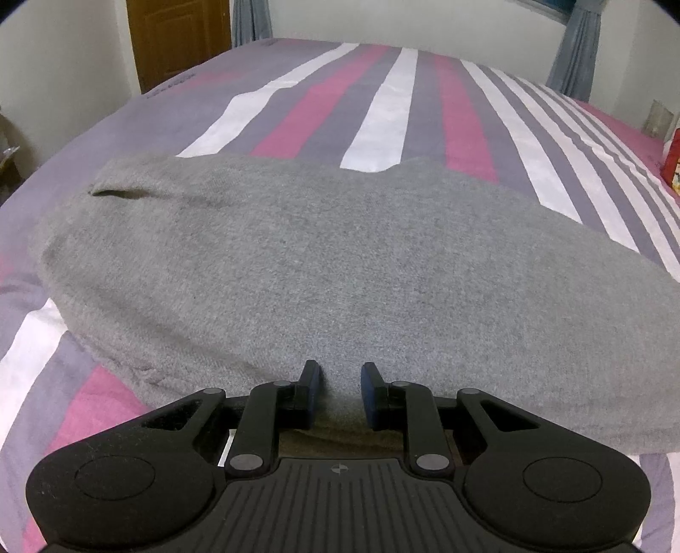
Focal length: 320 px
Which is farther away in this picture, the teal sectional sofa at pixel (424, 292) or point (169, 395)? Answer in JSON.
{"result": null}
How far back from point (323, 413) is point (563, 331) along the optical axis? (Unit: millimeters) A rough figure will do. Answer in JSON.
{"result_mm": 34}
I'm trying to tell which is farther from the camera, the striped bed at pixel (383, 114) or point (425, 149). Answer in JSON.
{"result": "striped bed at pixel (383, 114)"}
